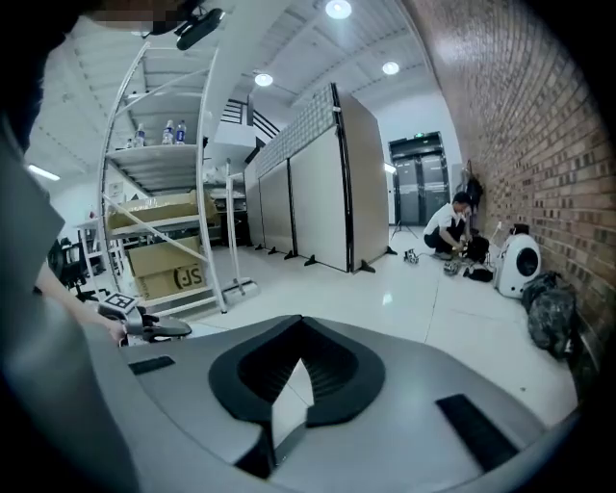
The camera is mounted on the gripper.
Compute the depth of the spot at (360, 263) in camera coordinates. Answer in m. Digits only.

1.278

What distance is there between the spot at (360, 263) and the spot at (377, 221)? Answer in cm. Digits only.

52.2

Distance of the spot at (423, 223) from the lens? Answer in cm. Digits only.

418.4

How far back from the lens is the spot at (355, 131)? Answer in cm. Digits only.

110.7

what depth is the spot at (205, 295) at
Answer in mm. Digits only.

970

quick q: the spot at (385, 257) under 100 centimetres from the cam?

no

